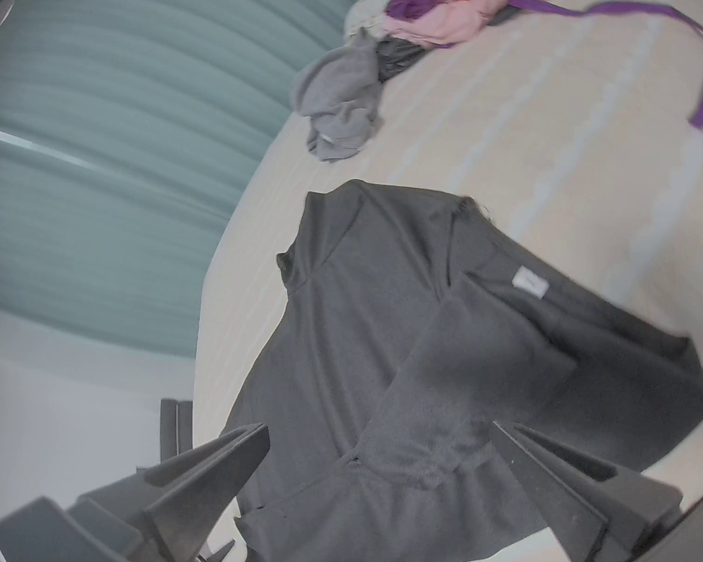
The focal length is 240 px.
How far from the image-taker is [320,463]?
0.207 metres

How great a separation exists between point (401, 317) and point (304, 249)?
199mm

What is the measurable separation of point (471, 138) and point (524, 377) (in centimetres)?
20.9

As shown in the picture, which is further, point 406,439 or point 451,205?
point 451,205

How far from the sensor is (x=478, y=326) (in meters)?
0.140

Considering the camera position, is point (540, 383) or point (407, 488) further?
point (407, 488)

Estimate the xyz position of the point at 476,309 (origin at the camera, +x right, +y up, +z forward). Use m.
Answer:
(0.082, -0.018, 0.146)

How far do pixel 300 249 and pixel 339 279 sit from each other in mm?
107

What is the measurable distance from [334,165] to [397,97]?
149 mm

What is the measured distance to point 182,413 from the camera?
170.4 cm

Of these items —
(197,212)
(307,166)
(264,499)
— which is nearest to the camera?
(264,499)

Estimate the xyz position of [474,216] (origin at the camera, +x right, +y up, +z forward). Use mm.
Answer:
(92, 51, 169)

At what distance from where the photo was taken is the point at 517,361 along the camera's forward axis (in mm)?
110

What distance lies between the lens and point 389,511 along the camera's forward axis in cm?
13.3

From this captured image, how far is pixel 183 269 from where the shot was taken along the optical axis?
159.7 centimetres

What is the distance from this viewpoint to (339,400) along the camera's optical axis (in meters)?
0.212

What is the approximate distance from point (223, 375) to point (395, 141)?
615mm

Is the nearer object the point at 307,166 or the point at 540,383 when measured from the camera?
the point at 540,383

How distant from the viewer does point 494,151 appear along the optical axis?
174mm

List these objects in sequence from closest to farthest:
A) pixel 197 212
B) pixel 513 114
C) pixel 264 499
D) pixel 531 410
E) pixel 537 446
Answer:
pixel 537 446 → pixel 531 410 → pixel 513 114 → pixel 264 499 → pixel 197 212

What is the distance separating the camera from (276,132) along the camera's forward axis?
4.132 feet

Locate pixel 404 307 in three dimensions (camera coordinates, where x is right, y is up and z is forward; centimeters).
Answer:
(4.3, -2.1, 19.2)
